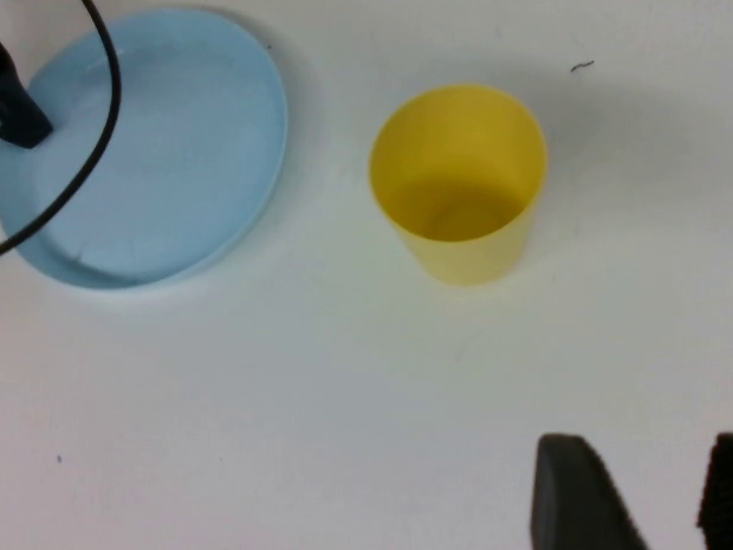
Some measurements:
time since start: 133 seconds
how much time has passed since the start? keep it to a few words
133 seconds

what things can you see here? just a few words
yellow cup, blue plate, black cable, gripper fingers, white surface

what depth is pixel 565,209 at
39.7 cm.

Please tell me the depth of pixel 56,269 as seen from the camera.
44.8 cm.

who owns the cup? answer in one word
unknown

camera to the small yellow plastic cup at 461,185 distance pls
40.7 cm.

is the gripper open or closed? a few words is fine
it looks open

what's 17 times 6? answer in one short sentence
17 times 6 is 102.

